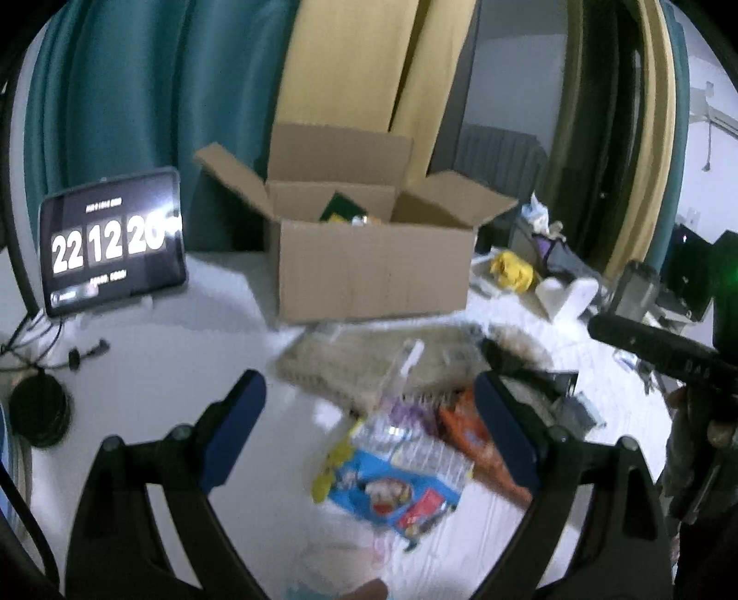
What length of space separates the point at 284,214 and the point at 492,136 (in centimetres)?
82.9

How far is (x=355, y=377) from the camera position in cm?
23.5

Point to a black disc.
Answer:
(38,411)

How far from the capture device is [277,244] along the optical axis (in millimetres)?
277

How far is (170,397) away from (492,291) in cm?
49.6

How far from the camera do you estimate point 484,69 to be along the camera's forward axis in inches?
26.83

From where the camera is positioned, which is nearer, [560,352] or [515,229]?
[560,352]

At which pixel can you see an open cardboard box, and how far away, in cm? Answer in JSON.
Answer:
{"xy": [373, 272], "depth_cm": 31.3}

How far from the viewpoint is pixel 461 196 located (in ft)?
1.48

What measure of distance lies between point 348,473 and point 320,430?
6.3 centimetres

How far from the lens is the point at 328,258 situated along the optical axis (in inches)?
11.35

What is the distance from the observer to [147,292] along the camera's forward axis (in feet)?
0.99

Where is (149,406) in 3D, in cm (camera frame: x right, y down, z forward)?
(-20.4, 10.1, 19.3)

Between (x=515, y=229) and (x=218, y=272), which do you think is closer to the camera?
(x=218, y=272)

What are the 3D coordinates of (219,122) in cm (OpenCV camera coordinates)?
(-22.8, -27.2, 33.2)

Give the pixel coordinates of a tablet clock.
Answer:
(111,240)

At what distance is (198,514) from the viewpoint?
42 mm

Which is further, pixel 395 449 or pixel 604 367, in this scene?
pixel 604 367

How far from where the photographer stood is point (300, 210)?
0.49m

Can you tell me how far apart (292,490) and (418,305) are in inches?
10.08
